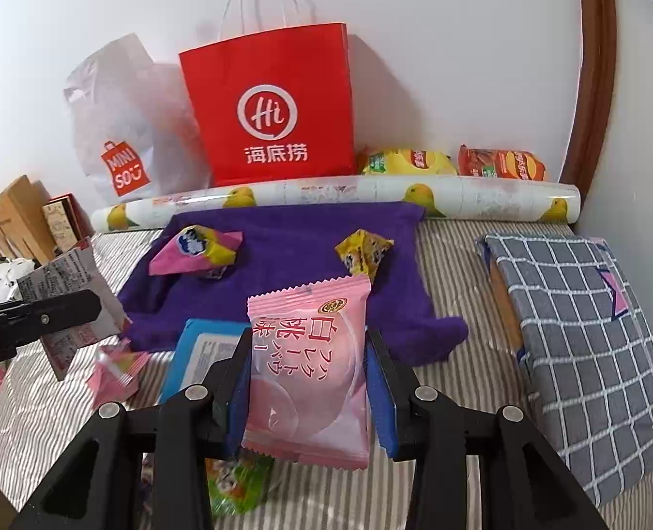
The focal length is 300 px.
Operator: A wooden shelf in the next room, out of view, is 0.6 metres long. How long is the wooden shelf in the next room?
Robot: 0.6 metres
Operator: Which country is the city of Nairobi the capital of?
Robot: Nairobi is the capital of Kenya.
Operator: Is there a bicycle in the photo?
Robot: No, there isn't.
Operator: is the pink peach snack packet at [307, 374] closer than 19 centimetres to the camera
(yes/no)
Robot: Yes
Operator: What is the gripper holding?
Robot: A pink snack packet
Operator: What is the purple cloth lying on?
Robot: The purple cloth is lying on a striped cover.
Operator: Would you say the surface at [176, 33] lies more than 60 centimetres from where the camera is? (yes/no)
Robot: No
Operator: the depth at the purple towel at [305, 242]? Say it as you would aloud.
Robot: Thirty-eight centimetres
